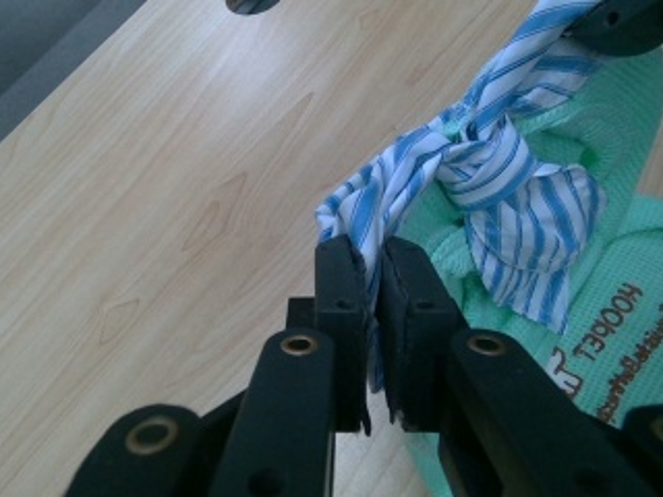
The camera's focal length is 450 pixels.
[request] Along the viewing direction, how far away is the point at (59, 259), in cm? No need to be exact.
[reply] Estimated at 27 cm.
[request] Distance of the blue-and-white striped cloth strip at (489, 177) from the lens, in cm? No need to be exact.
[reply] Around 10 cm.
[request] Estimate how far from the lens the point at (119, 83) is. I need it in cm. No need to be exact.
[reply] 33 cm, roughly.
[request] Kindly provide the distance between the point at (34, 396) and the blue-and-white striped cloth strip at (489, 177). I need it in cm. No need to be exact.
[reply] About 26 cm apart.
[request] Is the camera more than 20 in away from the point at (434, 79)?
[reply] No.
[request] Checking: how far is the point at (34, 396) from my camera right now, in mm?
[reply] About 241 mm from the camera.
